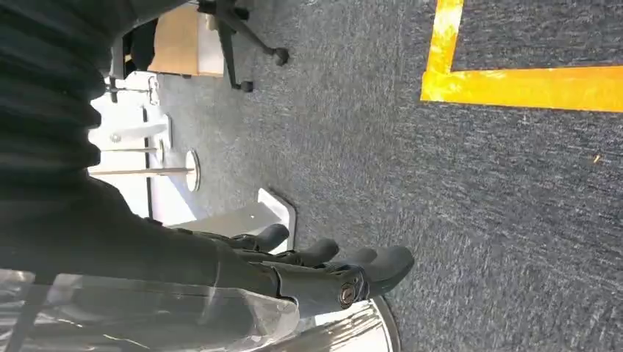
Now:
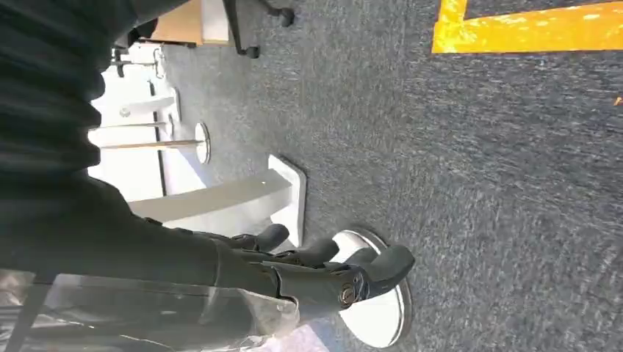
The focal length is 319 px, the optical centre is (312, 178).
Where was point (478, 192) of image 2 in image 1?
[466, 238]
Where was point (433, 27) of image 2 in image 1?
[421, 76]
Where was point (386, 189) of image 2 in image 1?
[376, 230]
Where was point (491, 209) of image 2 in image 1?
[480, 256]
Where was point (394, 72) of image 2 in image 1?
[385, 116]
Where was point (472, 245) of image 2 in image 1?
[462, 291]
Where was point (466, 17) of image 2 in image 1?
[452, 70]
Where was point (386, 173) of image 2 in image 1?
[375, 213]
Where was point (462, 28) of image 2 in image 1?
[449, 80]
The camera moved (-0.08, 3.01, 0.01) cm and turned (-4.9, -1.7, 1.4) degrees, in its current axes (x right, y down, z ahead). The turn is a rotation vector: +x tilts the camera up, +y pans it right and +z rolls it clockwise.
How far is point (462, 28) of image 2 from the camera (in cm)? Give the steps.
In image 1: (449, 80)
Lens distortion: small
With the camera's turn undone = (449, 80) rotated by (4.9, 1.7, -1.4) degrees = (462, 44)
Shift in y = 44 - 28 = 16 px
Pixels from centre = 44 - 178 = -134 px
Depth = (focal length · move down - pixels from centre · move ahead) / shift = (319 · 3.01 - (-134) · 0.01) / 16 = (960.19 - (-1.34)) / 16 = 961.53 / 16 = 60.1 cm
